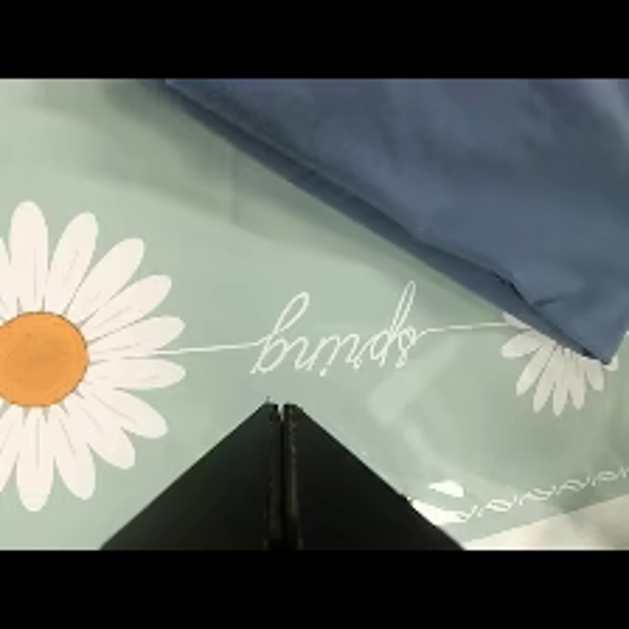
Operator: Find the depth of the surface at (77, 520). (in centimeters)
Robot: 27.8 centimeters
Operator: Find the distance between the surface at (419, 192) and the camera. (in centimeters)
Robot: 33.9 centimeters
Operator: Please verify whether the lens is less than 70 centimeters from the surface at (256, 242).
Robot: Yes
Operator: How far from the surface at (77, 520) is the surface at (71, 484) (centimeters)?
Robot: 1.6 centimeters
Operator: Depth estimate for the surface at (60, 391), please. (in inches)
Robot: 10.5 inches
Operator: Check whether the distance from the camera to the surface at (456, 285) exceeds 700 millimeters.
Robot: No
